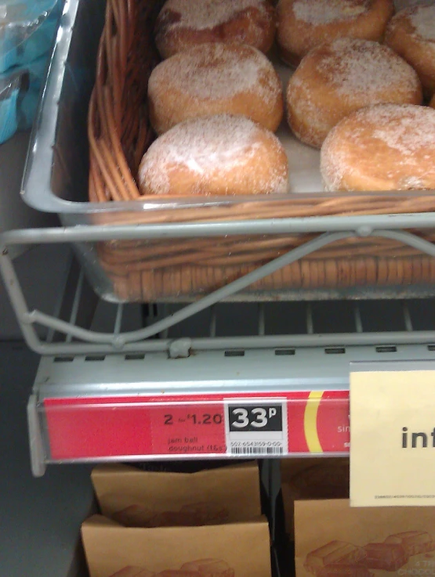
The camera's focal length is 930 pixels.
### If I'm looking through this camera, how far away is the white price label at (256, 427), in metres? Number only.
0.537

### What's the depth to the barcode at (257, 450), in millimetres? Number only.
542

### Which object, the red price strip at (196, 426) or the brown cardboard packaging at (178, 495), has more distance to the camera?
brown cardboard packaging

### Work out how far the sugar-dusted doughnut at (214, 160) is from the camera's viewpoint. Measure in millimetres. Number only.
576

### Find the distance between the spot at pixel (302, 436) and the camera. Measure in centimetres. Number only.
53.6

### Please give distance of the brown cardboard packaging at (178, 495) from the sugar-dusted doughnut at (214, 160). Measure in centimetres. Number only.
24.0

